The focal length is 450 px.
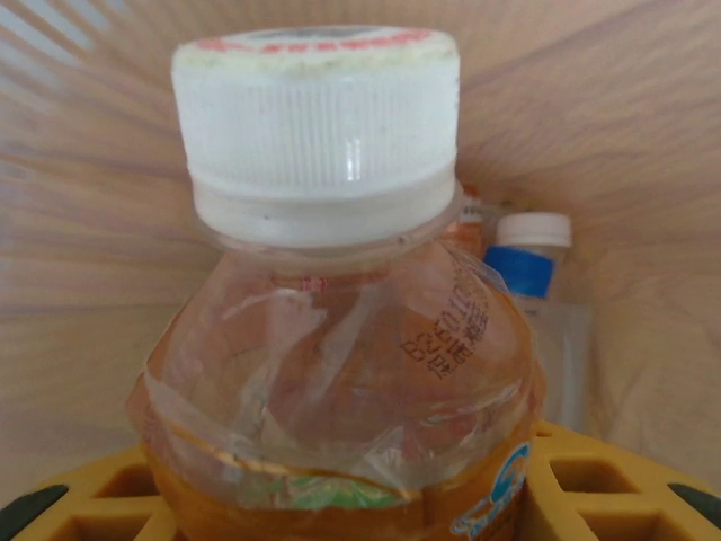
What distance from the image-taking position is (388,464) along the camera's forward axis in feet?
0.168

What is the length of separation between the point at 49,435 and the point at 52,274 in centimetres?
11.3

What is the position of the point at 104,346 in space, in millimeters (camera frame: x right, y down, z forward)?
(-169, 51, 296)

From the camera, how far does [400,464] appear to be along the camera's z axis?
5.1 centimetres

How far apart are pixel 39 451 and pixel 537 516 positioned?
1.110 ft

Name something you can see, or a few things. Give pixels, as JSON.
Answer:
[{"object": "white cap", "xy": [317, 125]}, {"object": "clear bottle", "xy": [339, 373]}, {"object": "pink bin", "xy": [103, 225]}]

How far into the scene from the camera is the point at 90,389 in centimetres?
29.8

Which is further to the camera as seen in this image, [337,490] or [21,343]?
[21,343]

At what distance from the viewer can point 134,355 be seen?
0.998 ft

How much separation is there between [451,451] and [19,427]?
12.27 inches

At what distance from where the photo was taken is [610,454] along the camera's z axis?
0.229ft

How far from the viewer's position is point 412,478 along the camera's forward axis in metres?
0.052

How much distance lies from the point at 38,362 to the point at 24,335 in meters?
0.024

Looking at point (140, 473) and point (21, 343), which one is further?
point (21, 343)

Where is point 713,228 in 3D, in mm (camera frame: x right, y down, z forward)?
(135, -16, 165)

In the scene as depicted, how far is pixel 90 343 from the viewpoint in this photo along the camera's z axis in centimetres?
29.1

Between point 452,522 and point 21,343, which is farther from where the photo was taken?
point 21,343

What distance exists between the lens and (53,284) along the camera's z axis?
0.858ft
